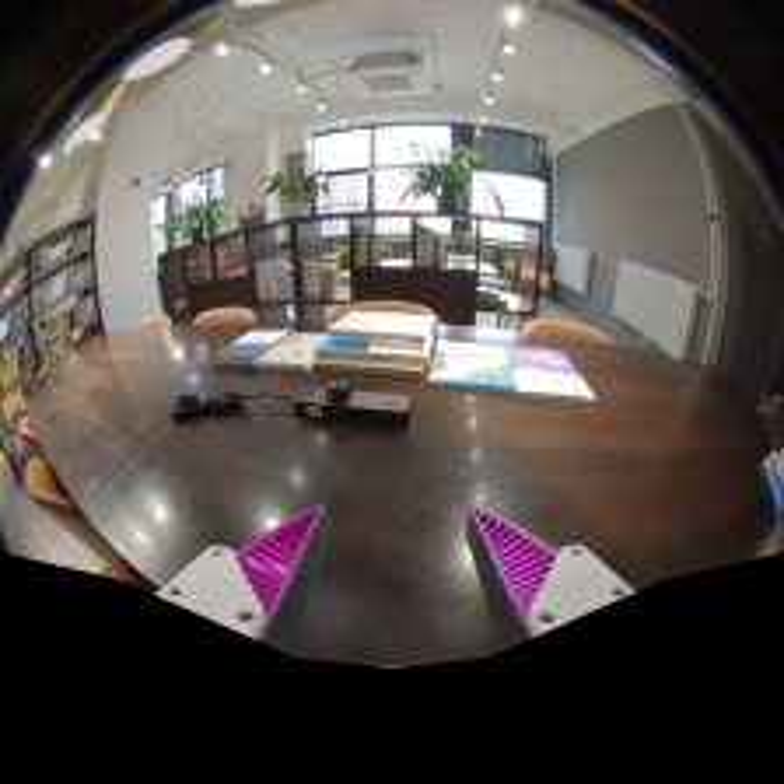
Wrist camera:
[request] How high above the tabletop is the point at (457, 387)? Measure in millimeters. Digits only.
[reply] 0
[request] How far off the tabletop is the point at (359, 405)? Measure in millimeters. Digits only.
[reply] 32
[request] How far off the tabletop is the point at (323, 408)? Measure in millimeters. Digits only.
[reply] 21
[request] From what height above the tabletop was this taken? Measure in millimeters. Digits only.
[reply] 316
